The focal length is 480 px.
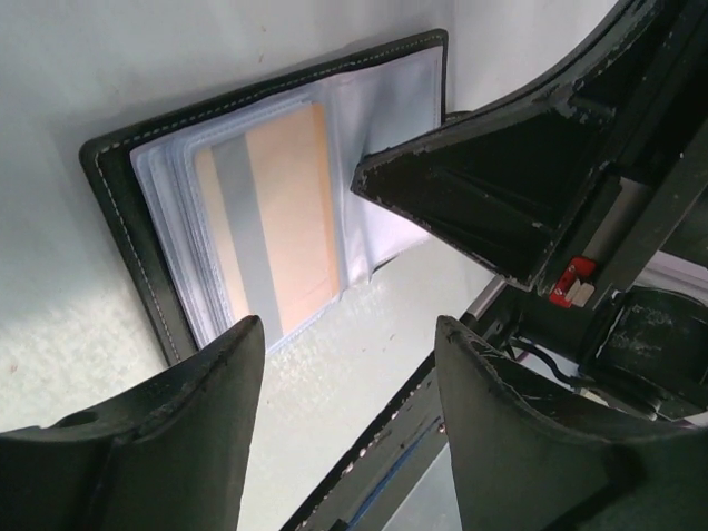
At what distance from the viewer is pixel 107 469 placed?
0.054 meters

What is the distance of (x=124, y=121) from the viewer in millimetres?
130

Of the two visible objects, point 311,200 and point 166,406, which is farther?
point 311,200

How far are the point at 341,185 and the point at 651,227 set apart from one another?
110 mm

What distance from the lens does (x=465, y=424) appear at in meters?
0.106

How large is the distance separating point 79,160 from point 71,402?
0.256 feet

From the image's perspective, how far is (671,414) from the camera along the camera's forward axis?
32.2cm

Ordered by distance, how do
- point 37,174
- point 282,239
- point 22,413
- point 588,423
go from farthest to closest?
point 282,239 → point 22,413 → point 37,174 → point 588,423

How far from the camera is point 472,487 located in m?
0.101

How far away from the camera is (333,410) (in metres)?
0.273

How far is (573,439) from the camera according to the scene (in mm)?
55

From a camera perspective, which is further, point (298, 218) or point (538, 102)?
point (298, 218)

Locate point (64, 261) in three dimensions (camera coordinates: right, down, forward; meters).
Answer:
(-0.081, -0.001, 0.133)

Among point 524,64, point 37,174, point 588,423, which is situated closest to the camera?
point 588,423

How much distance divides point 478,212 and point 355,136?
57mm

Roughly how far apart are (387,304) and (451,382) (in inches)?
5.94

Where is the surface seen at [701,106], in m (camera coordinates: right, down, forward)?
(0.095, -0.043, 0.129)

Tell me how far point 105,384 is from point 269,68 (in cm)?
11.8

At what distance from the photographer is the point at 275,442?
0.244 meters

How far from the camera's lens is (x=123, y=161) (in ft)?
0.432

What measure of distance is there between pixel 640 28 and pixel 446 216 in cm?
8.4

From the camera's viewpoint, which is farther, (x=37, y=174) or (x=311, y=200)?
(x=311, y=200)

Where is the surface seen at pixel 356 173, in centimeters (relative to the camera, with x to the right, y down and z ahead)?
(0.1, -3.8, 19.6)
